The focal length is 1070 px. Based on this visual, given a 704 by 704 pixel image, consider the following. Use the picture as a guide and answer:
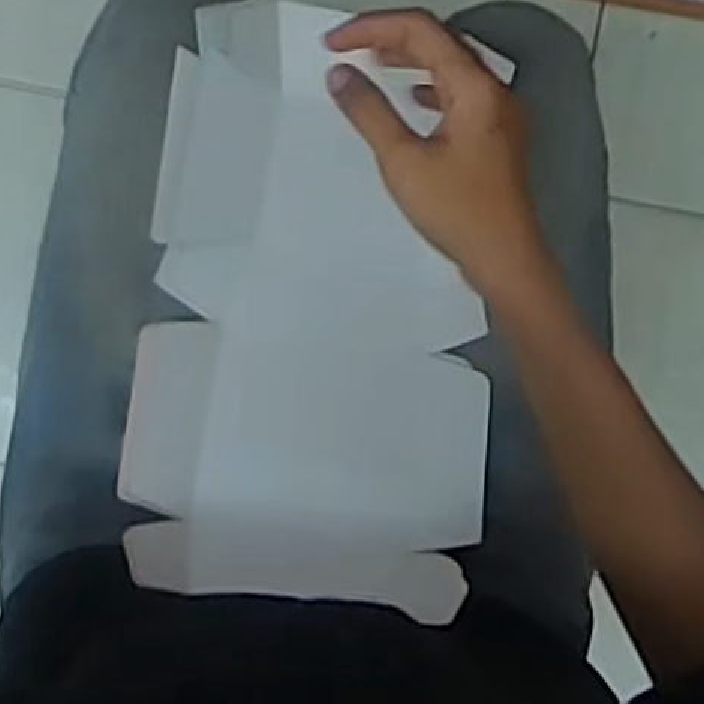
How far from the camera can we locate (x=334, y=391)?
56.0cm

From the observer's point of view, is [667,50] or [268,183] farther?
[667,50]

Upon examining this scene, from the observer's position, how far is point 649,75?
42.96 inches

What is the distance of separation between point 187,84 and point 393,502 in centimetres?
24.9

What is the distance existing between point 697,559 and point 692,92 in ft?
2.517

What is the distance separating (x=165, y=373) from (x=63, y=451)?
7.3 cm

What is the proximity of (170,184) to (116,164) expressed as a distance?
0.034m

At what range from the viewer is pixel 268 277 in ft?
1.886

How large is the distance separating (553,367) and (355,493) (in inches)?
5.34

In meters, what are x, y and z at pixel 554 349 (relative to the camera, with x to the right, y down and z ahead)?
(0.086, -0.001, 0.454)

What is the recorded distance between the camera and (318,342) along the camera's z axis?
56.9cm

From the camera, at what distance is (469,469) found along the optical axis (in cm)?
54.0

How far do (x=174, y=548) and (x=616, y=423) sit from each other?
21.5 centimetres

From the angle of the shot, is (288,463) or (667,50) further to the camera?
(667,50)

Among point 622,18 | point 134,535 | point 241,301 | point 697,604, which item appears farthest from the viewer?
point 622,18

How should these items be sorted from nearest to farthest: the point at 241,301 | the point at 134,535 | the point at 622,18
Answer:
1. the point at 134,535
2. the point at 241,301
3. the point at 622,18

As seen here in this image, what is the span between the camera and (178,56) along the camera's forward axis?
22.55 inches

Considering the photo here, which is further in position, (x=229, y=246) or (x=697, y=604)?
(x=229, y=246)

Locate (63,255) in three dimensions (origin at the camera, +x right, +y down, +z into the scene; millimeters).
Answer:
(-159, -53, 582)

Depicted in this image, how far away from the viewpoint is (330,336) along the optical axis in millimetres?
571

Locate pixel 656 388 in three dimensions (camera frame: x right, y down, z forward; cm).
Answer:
(31.2, 3.8, 110.2)

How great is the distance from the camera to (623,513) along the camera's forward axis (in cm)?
45.0

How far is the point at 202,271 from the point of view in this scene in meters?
0.567
